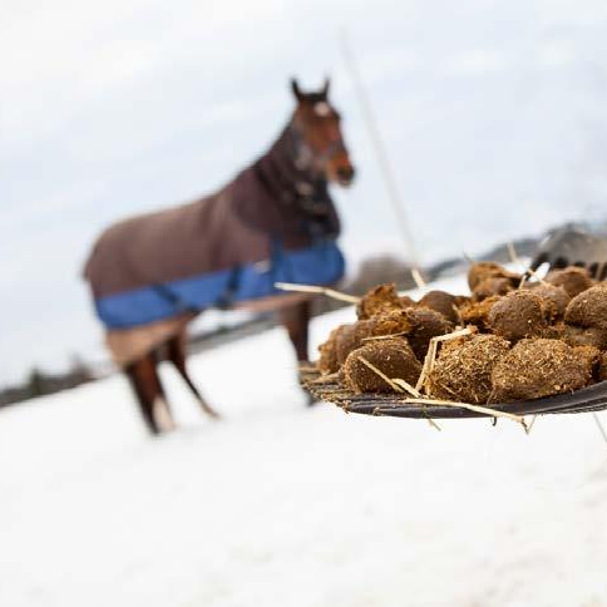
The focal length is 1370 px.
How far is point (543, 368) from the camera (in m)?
0.844
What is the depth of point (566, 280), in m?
1.012
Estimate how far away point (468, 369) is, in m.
0.870
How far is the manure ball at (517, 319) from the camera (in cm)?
90.7
